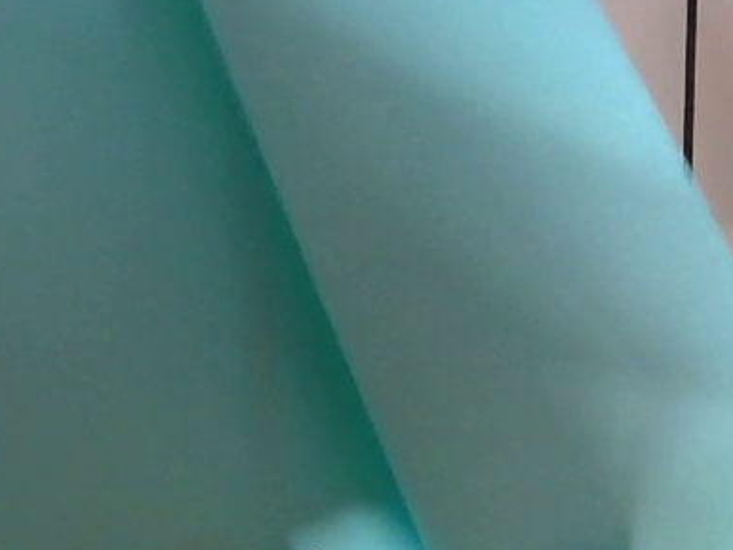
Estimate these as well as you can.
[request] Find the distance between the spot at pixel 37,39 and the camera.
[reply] I'd say 7.5 centimetres.
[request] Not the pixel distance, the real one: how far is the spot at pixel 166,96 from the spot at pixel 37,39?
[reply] They're about 1.3 centimetres apart.
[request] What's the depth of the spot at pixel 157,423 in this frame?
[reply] 8.4 centimetres, roughly.
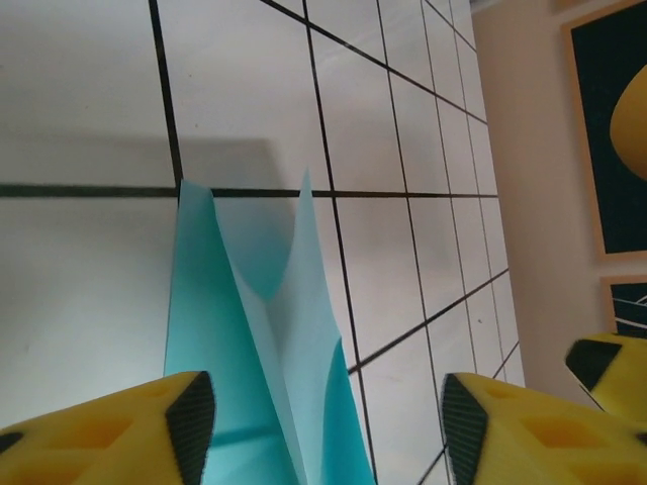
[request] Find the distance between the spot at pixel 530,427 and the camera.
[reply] I'd say 6.8 centimetres.
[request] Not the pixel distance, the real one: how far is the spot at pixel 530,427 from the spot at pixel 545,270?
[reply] They're about 57.9 centimetres apart.
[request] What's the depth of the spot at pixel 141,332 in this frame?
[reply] 13.2 centimetres, roughly.
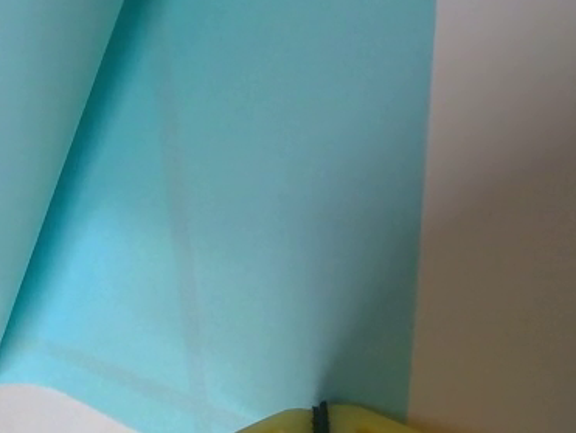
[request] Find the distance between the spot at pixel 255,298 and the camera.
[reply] I'd say 9.5 centimetres.
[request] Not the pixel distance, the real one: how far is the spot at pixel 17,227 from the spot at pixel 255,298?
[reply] They're about 4.5 centimetres apart.
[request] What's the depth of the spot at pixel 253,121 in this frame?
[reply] 8.5 centimetres, roughly.
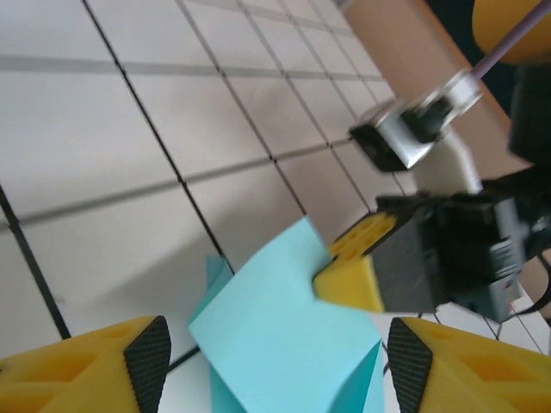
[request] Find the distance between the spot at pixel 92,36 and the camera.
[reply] I'd say 24.7 centimetres.
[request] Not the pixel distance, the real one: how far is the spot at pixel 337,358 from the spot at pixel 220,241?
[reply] They're about 10.5 centimetres apart.
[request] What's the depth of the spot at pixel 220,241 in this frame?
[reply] 23.4 centimetres, roughly.
